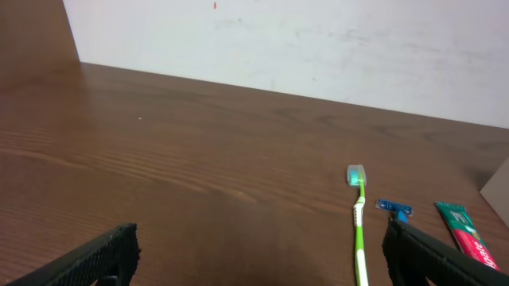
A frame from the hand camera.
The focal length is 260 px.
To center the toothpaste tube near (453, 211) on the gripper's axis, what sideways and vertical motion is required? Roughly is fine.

25 centimetres to the right and 14 centimetres down

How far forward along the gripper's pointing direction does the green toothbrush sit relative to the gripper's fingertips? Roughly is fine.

~23 centimetres

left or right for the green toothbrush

right

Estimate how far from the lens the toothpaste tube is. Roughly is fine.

~32 centimetres

